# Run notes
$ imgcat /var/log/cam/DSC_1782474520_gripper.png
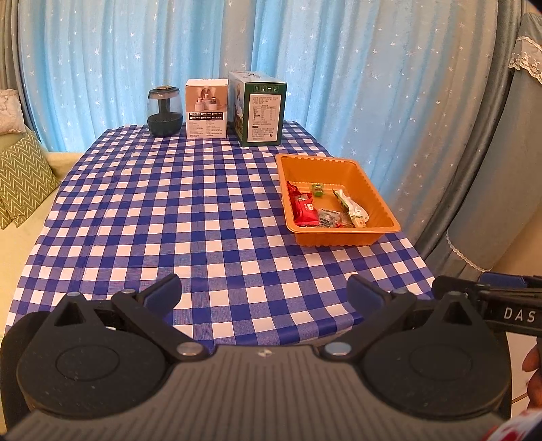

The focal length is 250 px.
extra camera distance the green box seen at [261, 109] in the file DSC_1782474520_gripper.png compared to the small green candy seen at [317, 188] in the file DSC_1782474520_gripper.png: 104 mm.
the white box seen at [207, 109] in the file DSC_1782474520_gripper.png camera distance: 733 mm.
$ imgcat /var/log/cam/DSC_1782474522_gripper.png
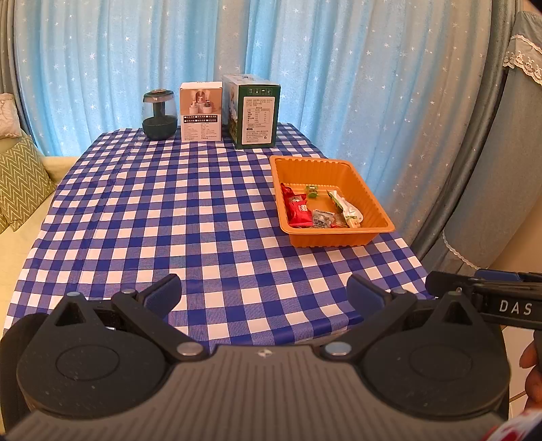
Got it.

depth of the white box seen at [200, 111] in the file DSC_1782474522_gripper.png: 735 mm.
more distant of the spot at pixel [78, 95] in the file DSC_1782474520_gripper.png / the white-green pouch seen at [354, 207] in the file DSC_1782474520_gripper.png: The spot at pixel [78, 95] in the file DSC_1782474520_gripper.png.
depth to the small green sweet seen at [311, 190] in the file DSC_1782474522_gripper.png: 593 mm.
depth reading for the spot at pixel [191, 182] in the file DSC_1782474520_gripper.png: 588 mm.
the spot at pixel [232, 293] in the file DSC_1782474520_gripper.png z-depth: 368 mm.
